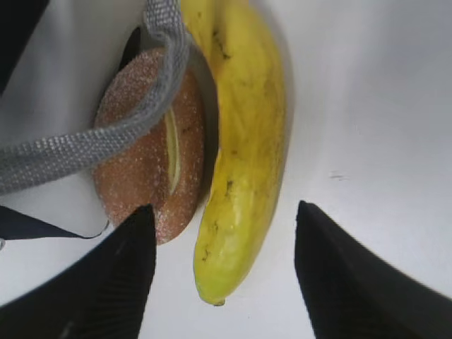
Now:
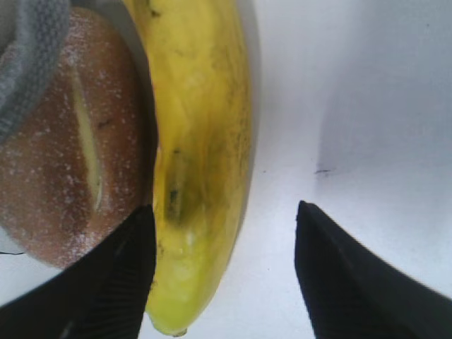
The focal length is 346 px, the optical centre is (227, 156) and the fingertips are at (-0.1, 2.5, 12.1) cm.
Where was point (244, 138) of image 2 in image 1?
[281, 147]
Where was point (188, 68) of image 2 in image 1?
[247, 95]
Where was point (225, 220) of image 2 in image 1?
[265, 207]
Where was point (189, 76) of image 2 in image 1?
[248, 100]
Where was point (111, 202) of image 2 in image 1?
[186, 186]
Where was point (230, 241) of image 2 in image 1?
[265, 227]
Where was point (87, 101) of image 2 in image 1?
[175, 114]
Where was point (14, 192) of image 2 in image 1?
[120, 174]
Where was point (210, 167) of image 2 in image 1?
[258, 165]
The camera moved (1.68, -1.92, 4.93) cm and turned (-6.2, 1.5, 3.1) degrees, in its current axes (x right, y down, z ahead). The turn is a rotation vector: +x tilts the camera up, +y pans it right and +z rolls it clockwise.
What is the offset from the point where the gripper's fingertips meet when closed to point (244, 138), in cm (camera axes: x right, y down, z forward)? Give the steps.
In image 1: (281, 147)
Lens distortion: small
Corrected for the turn = (281, 147) rotated by (6.2, -1.5, -3.1) degrees = (271, 107)
Parallax in y = 107 - 138 = -31 px
Pixels from centre = 107 - 156 = -49 px
Depth = (focal length * move down - pixels from centre * move ahead) / parallax = (346 * (-1.92) - (-49) * 4.93) / (-31) = (-664.32 - (-241.57)) / (-31) = -422.75 / (-31) = 13.6 cm
Right of the camera = (x - centre x) * depth / focal length = (244 - 227) * 13.6 / 346 = 0.7 cm
Down from the camera = (y - centre y) * depth / focal length = (138 - 156) * 13.6 / 346 = -0.7 cm
From the fingertips = (right, down, depth) - fingertips = (0.7, -0.7, 13.6) - (-0.1, 2.5, 12.1) = (0.8, -3.2, 1.5) cm
Would the fingertips close on that exact spot? no
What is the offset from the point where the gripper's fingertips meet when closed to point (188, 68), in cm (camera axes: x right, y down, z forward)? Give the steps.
In image 1: (247, 95)
Lens distortion: small
Corrected for the turn = (247, 95) rotated by (6.2, -1.5, -3.1) degrees = (234, 55)
Parallax in x = 234 - 188 = 46 px
Pixels from centre = 234 - 227 = 7 px
Depth = (focal length * move right - pixels from centre * move ahead) / parallax = (346 * 1.68 - 7 * 4.93) / 46 = (581.28 - 34.51) / 46 = 546.77 / 46 = 11.9 cm
Right of the camera = (x - centre x) * depth / focal length = (188 - 227) * 11.9 / 346 = -1.3 cm
Down from the camera = (y - centre y) * depth / focal length = (68 - 156) * 11.9 / 346 = -3.0 cm
From the fingertips = (right, down, depth) - fingertips = (-1.3, -3.0, 11.9) - (-0.1, 2.5, 12.1) = (-1.2, -5.5, -0.2) cm
Would the fingertips close on that exact spot? no
